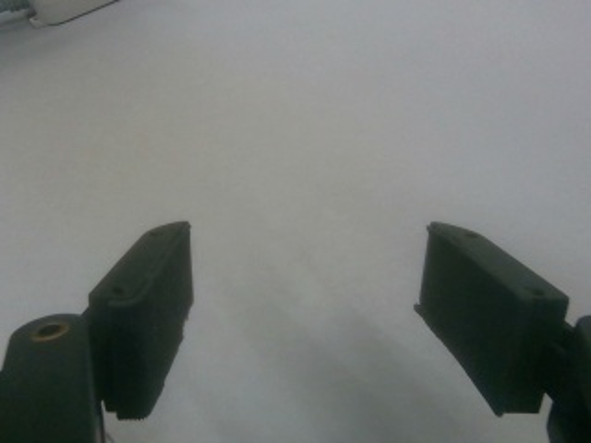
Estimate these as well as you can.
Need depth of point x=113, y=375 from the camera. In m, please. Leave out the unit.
0.068
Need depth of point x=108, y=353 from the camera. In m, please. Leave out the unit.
0.066
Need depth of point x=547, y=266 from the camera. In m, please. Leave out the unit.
0.162
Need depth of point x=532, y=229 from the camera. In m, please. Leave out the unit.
0.172
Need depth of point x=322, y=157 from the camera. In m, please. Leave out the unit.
0.202
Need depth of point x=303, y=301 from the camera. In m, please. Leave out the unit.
0.156
